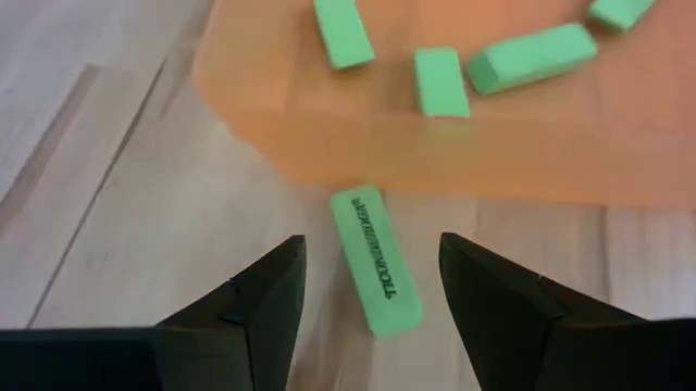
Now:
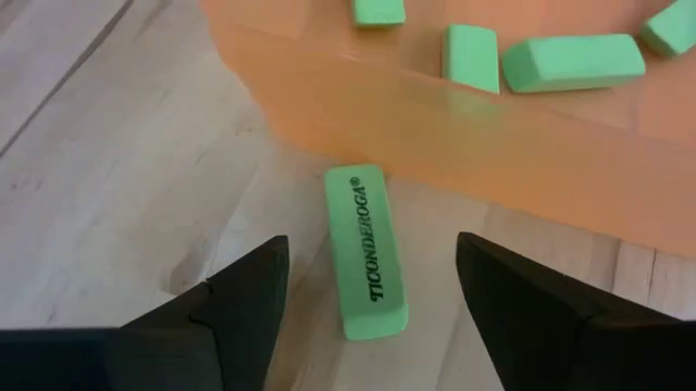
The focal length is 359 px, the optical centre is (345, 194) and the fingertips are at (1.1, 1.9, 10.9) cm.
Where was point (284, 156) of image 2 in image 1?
[294, 193]
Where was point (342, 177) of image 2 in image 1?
[344, 200]
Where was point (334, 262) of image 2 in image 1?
[350, 271]
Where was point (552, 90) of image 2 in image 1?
[516, 85]
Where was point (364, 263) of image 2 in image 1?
[375, 268]
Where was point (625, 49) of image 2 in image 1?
[575, 37]
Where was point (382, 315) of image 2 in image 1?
[399, 310]
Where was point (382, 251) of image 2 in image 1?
[388, 255]
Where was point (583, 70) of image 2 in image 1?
[539, 63]
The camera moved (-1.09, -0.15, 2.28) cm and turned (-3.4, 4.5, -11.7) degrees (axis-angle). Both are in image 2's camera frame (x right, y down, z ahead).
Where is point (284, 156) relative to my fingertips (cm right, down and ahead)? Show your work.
In image 1: (294, 193)
Lens distortion: small
Without the rotation = (294, 193) rotated by (3.4, -4.5, 11.7) degrees = (268, 158)
Parallax in x = 268 - 284 = -16 px
Pixels from centre = 268 - 345 = -77 px
Depth = (focal length * move right - pixels from centre * move ahead) / parallax = (359 * (-1.09) - (-77) * 2.28) / (-16) = (-391.31 - (-175.56)) / (-16) = -215.75 / (-16) = 13.5 cm
Right of the camera = (x - centre x) * depth / focal length = (284 - 345) * 13.5 / 359 = -2.3 cm
Down from the camera = (y - centre y) * depth / focal length = (156 - 194) * 13.5 / 359 = -1.4 cm
From the fingertips = (right, down, depth) - fingertips = (-2.3, -1.4, 13.5) - (1.1, 1.9, 10.9) = (-3.4, -3.3, 2.6) cm
Is that point where the fingertips would close? no
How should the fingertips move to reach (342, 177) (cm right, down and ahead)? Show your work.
In image 1: (344, 200)
Lens distortion: small
Without the rotation = (344, 200) rotated by (3.4, -4.5, 11.7) degrees = (317, 176)
Parallax in x = 317 - 342 = -25 px
Pixels from centre = 317 - 345 = -28 px
Depth = (focal length * move right - pixels from centre * move ahead) / parallax = (359 * (-1.09) - (-28) * 2.28) / (-25) = (-391.31 - (-63.84)) / (-25) = -327.47 / (-25) = 13.1 cm
Right of the camera = (x - centre x) * depth / focal length = (342 - 345) * 13.1 / 359 = -0.1 cm
Down from the camera = (y - centre y) * depth / focal length = (177 - 194) * 13.1 / 359 = -0.6 cm
From the fingertips = (right, down, depth) - fingertips = (-0.1, -0.6, 13.1) - (1.1, 1.9, 10.9) = (-1.2, -2.5, 2.2) cm
Is that point where the fingertips would close? no
